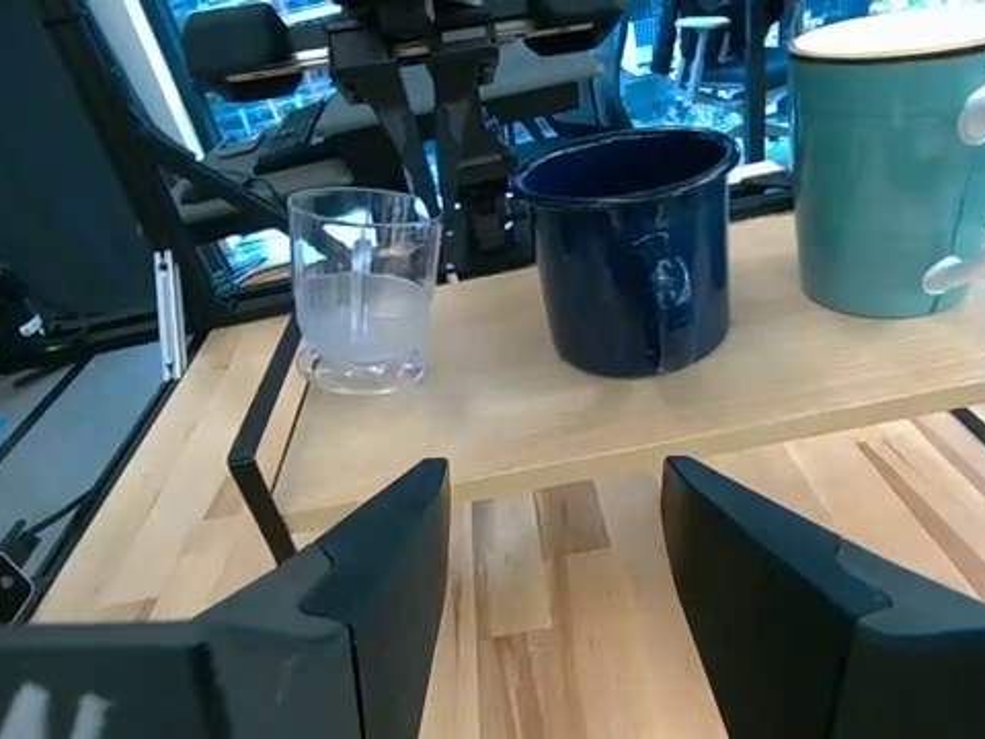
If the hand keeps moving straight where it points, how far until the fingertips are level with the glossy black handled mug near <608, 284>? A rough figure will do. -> I'd say 7in.
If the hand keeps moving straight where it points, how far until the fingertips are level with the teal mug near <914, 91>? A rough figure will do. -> I'd say 7in.
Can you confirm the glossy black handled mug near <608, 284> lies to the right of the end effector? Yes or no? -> yes
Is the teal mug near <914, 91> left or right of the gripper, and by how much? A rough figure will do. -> My estimate is 6in right.
